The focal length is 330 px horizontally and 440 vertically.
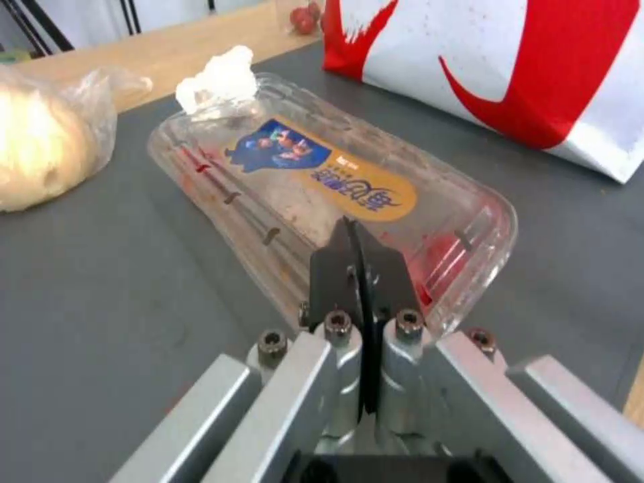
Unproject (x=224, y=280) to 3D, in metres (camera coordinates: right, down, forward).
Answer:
(-0.054, 0.015, 0.179)

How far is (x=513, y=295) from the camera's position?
0.167 meters

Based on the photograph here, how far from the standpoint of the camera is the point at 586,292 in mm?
167

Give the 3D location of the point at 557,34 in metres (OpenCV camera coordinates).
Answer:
(0.141, -0.094, 0.194)

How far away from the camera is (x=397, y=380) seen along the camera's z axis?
0.095m

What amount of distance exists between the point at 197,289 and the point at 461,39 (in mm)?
216

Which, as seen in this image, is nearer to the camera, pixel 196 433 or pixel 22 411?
pixel 196 433

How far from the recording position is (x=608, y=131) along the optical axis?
0.208 meters

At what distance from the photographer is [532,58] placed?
206mm

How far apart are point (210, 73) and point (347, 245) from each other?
205 millimetres

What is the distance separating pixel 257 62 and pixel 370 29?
16.9cm

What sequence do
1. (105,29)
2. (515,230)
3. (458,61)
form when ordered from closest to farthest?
(515,230) < (458,61) < (105,29)

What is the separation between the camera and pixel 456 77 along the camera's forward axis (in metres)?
0.250

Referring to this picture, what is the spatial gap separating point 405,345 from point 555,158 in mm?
225

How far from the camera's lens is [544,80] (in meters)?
0.209

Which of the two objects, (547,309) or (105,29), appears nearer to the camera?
(547,309)

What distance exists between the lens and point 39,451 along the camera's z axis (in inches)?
4.90

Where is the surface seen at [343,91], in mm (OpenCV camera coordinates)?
(22, -116, 333)

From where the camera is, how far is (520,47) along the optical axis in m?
0.207

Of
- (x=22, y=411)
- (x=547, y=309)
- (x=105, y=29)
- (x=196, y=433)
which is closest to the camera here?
(x=196, y=433)

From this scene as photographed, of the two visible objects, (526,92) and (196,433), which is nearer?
(196,433)

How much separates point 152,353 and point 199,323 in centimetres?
2.2

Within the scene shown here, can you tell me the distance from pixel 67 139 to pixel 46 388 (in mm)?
148
